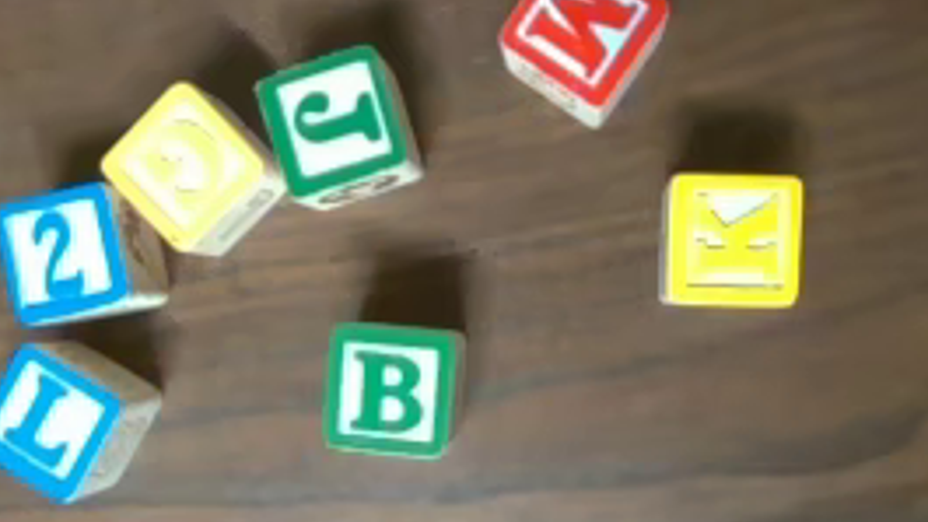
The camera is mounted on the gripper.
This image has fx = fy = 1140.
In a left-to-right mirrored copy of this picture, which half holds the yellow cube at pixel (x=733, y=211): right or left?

left

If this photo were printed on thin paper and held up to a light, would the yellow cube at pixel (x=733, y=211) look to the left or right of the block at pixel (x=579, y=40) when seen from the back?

left

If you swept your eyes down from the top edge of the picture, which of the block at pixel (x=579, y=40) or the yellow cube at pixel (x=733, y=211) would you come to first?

the block

